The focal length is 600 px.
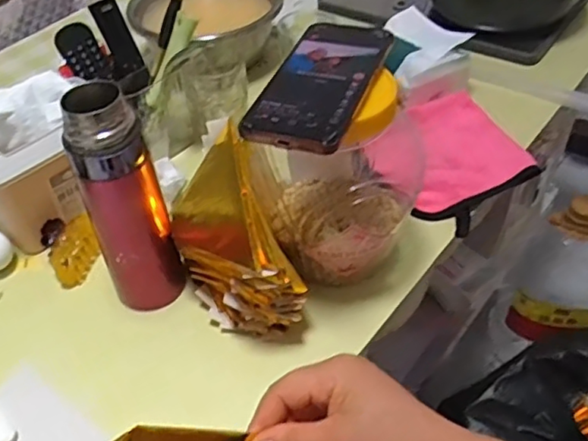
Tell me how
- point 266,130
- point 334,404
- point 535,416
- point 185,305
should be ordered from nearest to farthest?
point 334,404 < point 266,130 < point 185,305 < point 535,416

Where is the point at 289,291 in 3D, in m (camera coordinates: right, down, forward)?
(-0.004, 0.060, 0.509)

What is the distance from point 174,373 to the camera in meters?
0.534

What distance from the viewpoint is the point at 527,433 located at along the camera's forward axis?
0.804 meters

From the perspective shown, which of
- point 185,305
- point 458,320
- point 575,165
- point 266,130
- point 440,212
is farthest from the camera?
point 575,165

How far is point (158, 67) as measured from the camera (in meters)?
0.685

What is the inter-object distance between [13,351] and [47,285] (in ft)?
0.246

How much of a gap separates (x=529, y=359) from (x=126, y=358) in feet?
1.853

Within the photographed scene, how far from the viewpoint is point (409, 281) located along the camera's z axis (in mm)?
592

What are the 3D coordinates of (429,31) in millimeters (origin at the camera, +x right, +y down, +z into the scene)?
(165, -232, 755)

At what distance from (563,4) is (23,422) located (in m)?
0.799

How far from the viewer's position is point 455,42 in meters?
0.724

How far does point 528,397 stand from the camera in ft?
2.671

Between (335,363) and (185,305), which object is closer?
(335,363)

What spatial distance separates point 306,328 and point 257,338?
45 millimetres

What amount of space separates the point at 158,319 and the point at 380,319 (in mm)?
209

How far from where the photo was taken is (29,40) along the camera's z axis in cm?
93.8

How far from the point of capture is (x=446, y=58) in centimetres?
71.1

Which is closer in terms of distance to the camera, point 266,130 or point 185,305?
point 266,130

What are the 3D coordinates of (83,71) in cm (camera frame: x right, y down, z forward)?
(-24.6, -17.4, 69.4)

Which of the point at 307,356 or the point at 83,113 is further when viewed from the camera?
the point at 307,356

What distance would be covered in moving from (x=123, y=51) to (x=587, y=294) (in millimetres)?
767

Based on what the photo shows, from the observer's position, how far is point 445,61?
0.714 metres
